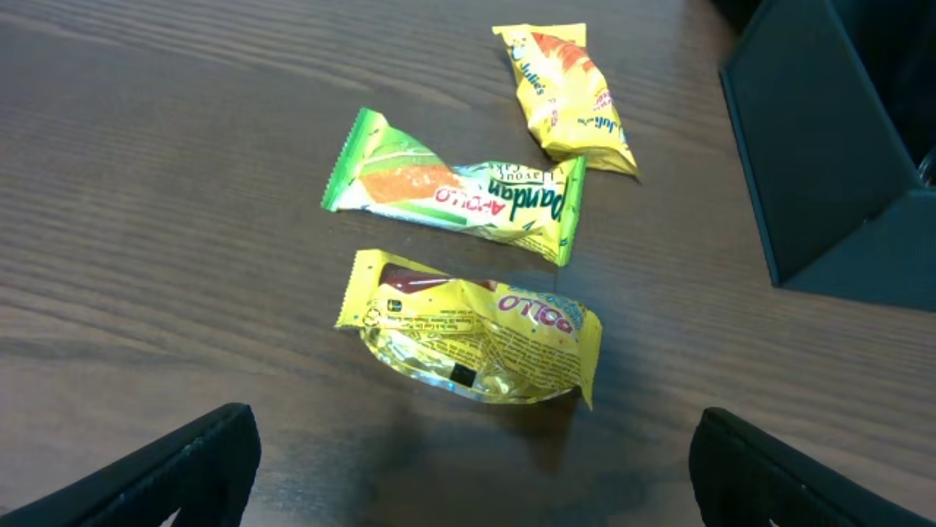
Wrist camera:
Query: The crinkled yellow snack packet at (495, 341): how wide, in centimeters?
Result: 4.8 cm
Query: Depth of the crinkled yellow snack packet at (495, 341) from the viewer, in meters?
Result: 0.184 m
